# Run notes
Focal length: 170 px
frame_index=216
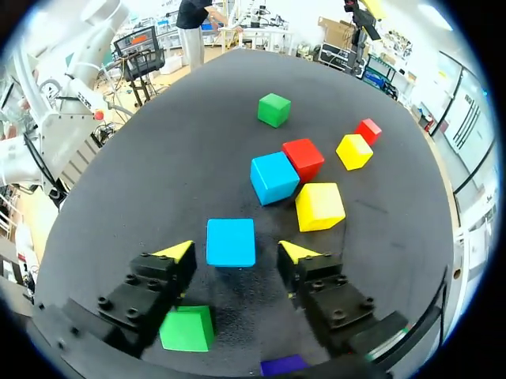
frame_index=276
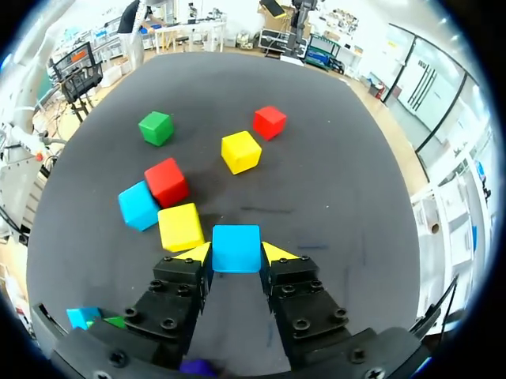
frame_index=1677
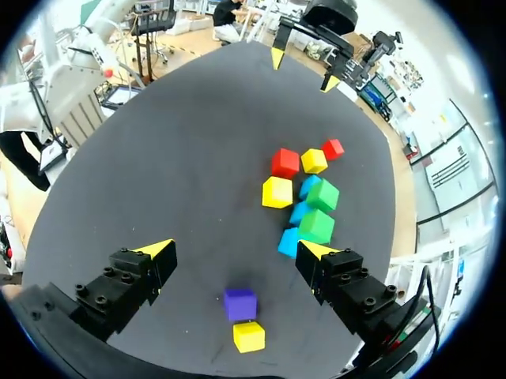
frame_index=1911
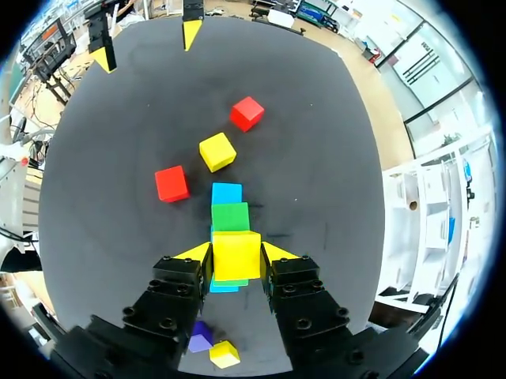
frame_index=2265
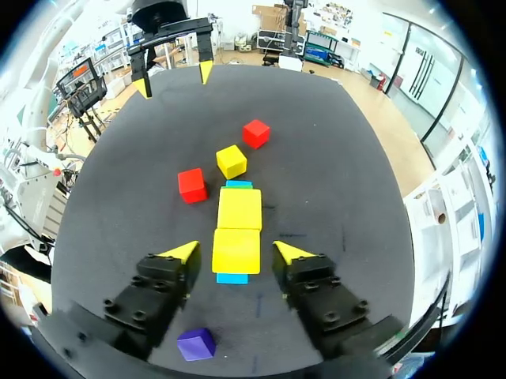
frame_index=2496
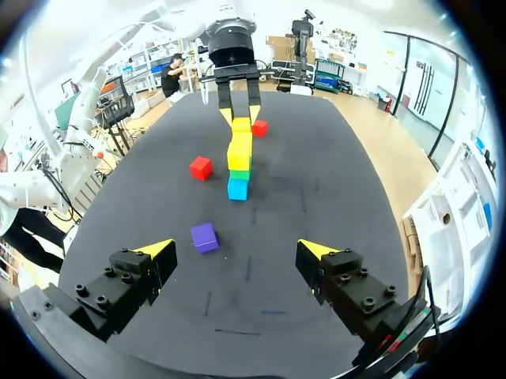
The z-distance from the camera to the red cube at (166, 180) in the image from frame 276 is 5 inches.
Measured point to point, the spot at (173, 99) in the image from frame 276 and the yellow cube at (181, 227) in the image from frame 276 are 9 inches apart.
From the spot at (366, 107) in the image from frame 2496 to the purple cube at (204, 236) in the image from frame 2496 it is 160 inches.
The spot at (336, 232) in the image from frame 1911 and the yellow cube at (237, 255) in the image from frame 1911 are 8 inches apart.
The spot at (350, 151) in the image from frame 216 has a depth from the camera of 6 inches.
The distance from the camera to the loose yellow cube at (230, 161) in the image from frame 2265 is 8 inches.
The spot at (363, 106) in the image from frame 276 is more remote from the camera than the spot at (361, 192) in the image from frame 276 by 6 inches.
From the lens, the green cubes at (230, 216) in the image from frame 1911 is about 5 inches away.
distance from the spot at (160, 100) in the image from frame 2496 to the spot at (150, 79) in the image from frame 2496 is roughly 55 inches
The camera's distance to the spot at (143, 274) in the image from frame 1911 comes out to 6 inches.
